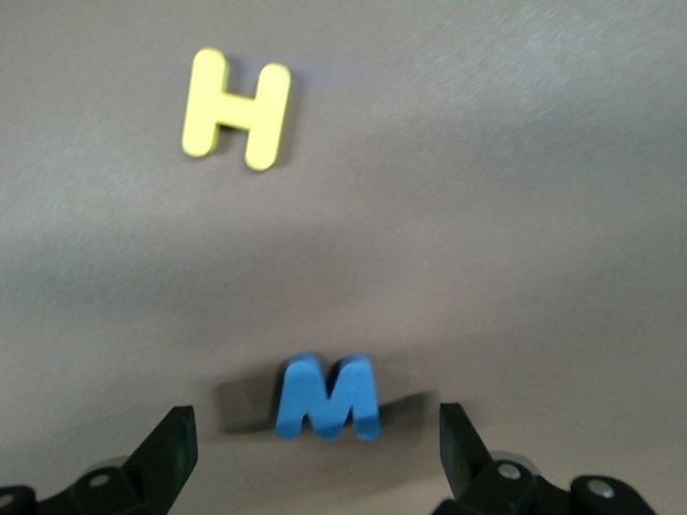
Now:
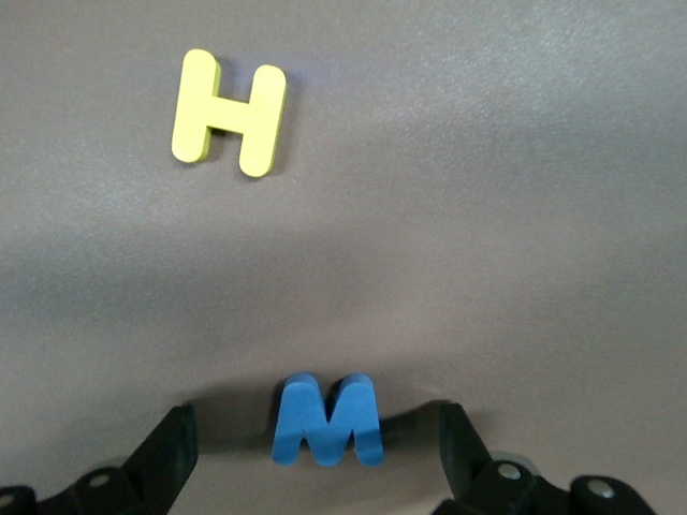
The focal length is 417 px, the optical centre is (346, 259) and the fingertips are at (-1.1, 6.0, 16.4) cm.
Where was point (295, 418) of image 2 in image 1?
[298, 395]
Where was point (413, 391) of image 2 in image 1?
[409, 370]
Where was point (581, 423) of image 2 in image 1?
[565, 401]
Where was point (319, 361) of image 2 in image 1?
[320, 342]
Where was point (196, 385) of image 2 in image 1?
[205, 365]
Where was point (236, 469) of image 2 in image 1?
[242, 444]
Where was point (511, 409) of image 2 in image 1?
[500, 388]
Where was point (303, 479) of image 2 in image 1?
[304, 453]
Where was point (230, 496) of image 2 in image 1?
[236, 469]
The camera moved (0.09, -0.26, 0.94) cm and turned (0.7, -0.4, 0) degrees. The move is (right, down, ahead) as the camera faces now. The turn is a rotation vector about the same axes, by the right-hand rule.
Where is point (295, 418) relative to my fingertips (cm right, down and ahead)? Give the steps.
In image 1: (298, 395)
Lens distortion: small
Corrected for the turn = (298, 395) rotated by (-0.7, 0.4, 0) degrees = (301, 401)
Disparity in y = 401 - 418 = -17 px
Pixels from centre = 401 - 259 = 142 px
Depth = (focal length · move down - pixels from centre · move ahead) / disparity = (417 · (-0.26) - 142 · 0.94) / (-17) = (-108.42 - 133.48) / (-17) = -241.9 / (-17) = 14.2 cm
Right of the camera = (x - centre x) · depth / focal length = (295 - 346) · 14.2 / 417 = -1.7 cm
Down from the camera = (y - centre y) · depth / focal length = (418 - 259) · 14.2 / 417 = 5.4 cm
Offset = (right, down, depth) - fingertips = (-1.7, 5.4, 14.2) - (-1.1, 6.0, 16.4) = (-0.6, -0.6, -2.2) cm
Would the fingertips close on that exact spot? yes
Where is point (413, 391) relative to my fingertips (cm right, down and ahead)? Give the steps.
In image 1: (409, 370)
Lens distortion: small
Corrected for the turn = (409, 370) rotated by (-0.7, 0.4, 0) degrees = (412, 376)
Disparity in y = 376 - 391 = -15 px
Pixels from centre = 376 - 259 = 117 px
Depth = (focal length · move down - pixels from centre · move ahead) / disparity = (417 · (-0.26) - 117 · 0.94) / (-15) = (-108.42 - 109.98) / (-15) = -218.4 / (-15) = 14.6 cm
Right of the camera = (x - centre x) · depth / focal length = (413 - 346) · 14.6 / 417 = 2.3 cm
Down from the camera = (y - centre y) · depth / focal length = (391 - 259) · 14.6 / 417 = 4.6 cm
Offset = (right, down, depth) - fingertips = (2.3, 4.6, 14.6) - (-1.1, 6.0, 16.4) = (3.4, -1.4, -1.8) cm
Would the fingertips close on that exact spot? maybe
